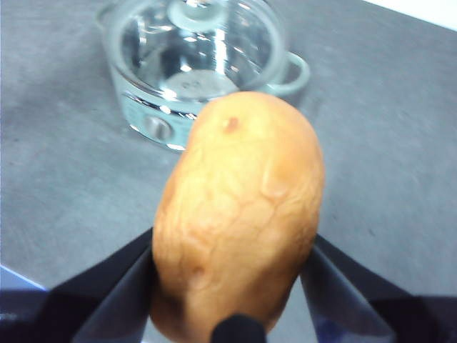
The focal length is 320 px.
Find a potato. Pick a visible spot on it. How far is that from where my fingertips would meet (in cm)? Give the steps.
Where the fingertips would meet: at (233, 232), depth ≈ 13.4 cm
Potato: at (239, 215), depth ≈ 8.3 cm
Ahead = object depth - fingertip depth = 8.3 - 13.4 = -5.1 cm
Right of the fingertips ≈ 0.1 cm
Down from the fingertips ≈ -1.4 cm
Distance = √(ahead² + right² + down²) = √((-5.1)² + 0.1² + (-1.4)²) = 5.3 cm
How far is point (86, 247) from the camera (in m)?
0.417
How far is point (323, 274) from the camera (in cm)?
10.2
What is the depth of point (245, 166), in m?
0.086
